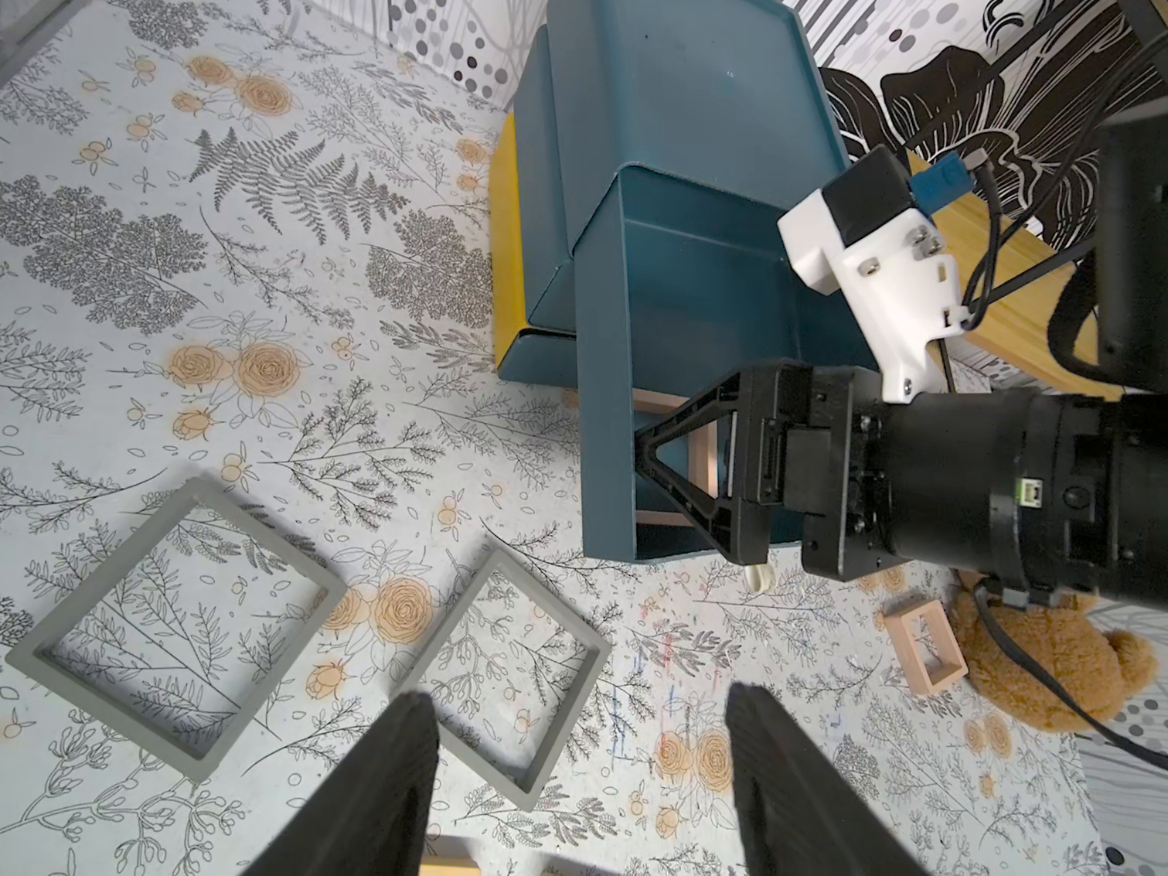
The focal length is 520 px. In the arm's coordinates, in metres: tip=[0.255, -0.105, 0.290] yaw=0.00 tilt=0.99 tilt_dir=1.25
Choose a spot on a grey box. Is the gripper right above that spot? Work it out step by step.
Grey box: at (505, 673)
Spot straight below the gripper: (382, 688)
Offset right in the picture: about 0.080 m
Offset up in the picture: about 0.008 m
Picture right, in the arm's axes = (cos(yaw), sin(yaw)) = (cos(0.00), sin(0.00)) = (1.000, 0.000)
Picture up, in the arm's axes = (-sin(yaw), cos(yaw)) = (0.000, 1.000)
Move = offset right * picture right + offset up * picture up = 0.080 * (1.000, 0.000) + 0.008 * (0.000, 1.000) = (0.080, 0.008) m
Target = tip + move = (0.255, -0.105) + (0.080, 0.008) = (0.335, -0.097) m
Length of the move = sqrt(0.080^2 + 0.008^2) = 0.080 m
Lined up (within 0.02 m)? 0.080 >= 0.02, so no
